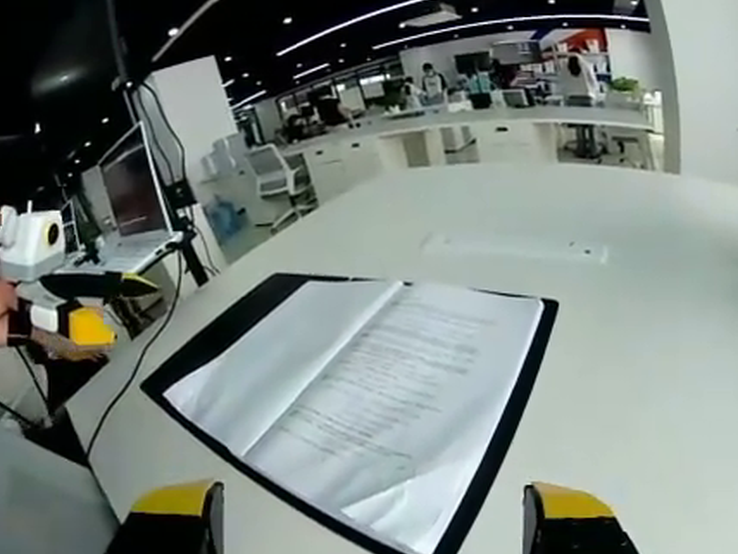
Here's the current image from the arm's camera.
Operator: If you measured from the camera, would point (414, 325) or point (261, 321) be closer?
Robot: point (414, 325)
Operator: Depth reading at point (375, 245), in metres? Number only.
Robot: 0.652
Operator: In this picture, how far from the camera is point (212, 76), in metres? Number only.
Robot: 4.130
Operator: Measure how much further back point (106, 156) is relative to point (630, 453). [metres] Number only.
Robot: 0.483
